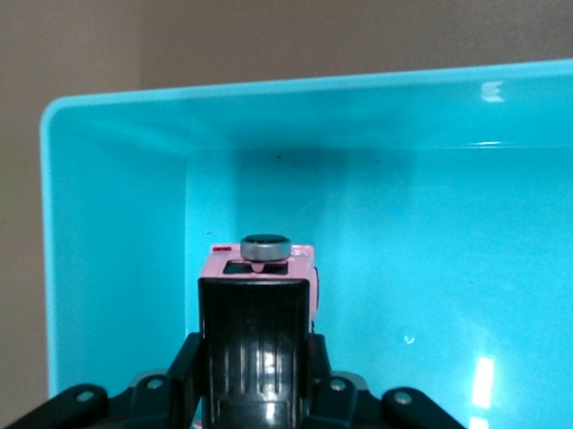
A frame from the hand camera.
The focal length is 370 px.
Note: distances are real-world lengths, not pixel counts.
[INFO] line length pixel column 262, row 387 to pixel column 233, row 28: 21 centimeters
[INFO] direct distance pixel column 359, row 111–pixel column 464, row 29: 10 centimeters
[INFO] pixel column 322, row 428 camera range: 9 centimeters
[INFO] depth reading for pixel column 359, row 111: 14 centimeters
[INFO] pixel column 262, row 387 camera depth: 14 centimeters
[INFO] distance from camera to pixel column 464, row 29: 20 centimeters
